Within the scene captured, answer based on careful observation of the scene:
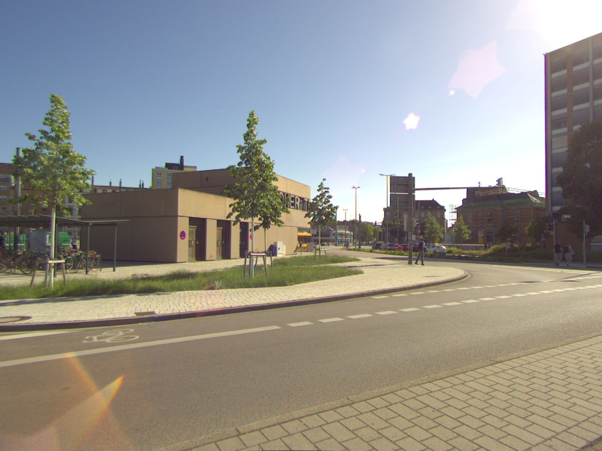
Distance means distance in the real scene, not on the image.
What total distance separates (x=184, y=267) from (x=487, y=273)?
14207 mm

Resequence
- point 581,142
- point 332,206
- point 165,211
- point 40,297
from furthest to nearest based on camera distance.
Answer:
point 581,142
point 332,206
point 165,211
point 40,297

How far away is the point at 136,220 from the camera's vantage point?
24348mm

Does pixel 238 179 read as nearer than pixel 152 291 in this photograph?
No

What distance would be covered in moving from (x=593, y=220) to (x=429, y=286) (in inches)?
1856

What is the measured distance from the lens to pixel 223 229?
1104 inches

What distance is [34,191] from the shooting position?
438 inches

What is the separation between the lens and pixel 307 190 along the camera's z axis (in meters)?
43.0

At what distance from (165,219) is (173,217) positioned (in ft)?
2.06

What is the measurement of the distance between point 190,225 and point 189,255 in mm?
2003

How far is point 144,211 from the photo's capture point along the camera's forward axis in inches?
949

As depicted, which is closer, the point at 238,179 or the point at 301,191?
the point at 238,179

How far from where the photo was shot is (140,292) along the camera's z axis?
9992 mm

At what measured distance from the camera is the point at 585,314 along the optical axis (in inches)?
284

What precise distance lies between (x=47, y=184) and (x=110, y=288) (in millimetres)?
3807

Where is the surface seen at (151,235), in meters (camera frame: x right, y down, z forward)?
(-9.63, 0.64, 23.74)

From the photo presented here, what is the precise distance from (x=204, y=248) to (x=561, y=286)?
804 inches

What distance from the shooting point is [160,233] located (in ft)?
77.0

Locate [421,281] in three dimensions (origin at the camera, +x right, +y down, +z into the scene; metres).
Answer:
(4.06, 1.83, 12.56)

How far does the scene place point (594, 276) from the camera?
49.6 feet

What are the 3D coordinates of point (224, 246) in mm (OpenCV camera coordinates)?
(-5840, 1553, 28276)

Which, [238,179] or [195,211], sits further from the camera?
[195,211]

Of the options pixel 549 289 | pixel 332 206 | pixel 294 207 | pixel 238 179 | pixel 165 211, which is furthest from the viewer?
pixel 294 207
